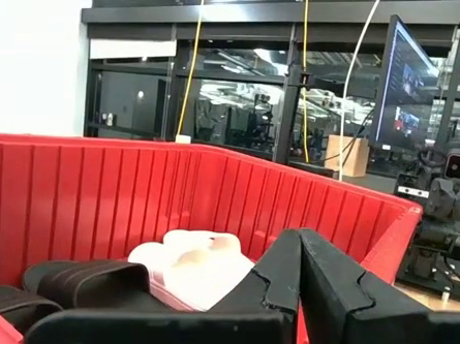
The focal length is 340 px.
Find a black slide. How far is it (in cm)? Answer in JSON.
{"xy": [95, 284], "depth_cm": 37.1}
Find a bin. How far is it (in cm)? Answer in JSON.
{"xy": [42, 197], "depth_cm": 42.7}
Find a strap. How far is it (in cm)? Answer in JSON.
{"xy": [61, 283], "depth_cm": 37.4}
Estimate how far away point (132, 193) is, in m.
0.56
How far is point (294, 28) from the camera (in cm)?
351.8
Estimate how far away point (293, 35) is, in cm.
354.0
